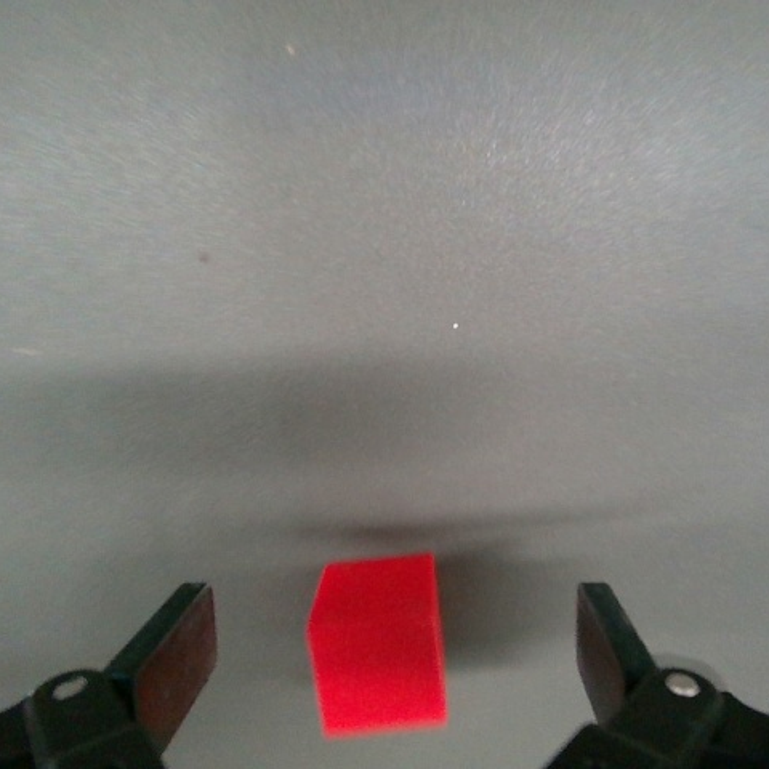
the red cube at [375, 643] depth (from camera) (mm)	163
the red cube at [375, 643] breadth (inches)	1.4
